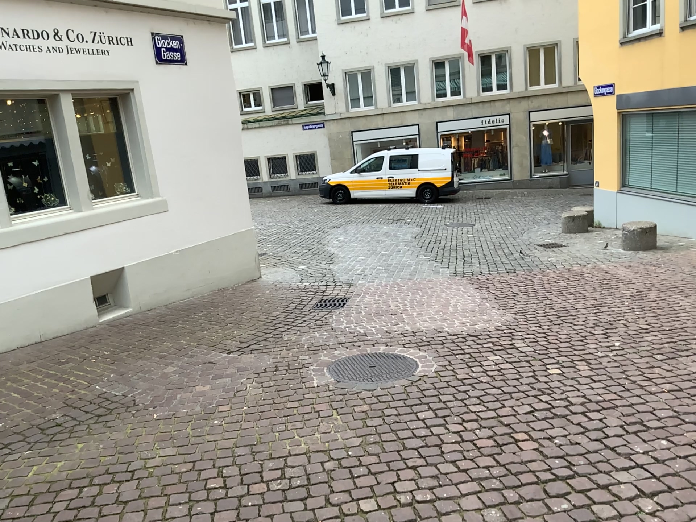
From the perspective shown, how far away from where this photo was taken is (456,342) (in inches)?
195

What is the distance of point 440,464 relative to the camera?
9.57 feet

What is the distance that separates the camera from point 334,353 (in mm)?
4891

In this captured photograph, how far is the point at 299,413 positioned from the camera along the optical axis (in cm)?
372

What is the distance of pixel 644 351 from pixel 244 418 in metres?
3.00

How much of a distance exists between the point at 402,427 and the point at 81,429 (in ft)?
6.80

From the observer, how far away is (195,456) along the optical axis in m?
3.23

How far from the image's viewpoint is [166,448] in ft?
11.0

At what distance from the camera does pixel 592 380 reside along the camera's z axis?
386 centimetres

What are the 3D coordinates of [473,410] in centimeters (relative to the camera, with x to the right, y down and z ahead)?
(81, 92, 355)

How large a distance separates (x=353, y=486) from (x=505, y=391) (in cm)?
147

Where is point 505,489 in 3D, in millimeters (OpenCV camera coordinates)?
(752, 1048, 2650)

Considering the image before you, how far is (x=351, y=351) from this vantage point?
493 cm

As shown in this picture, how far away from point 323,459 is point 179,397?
5.05 feet

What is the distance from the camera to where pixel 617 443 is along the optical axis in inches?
118

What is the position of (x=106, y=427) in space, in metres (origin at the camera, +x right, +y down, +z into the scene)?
(-1.54, 1.08, 3.75)
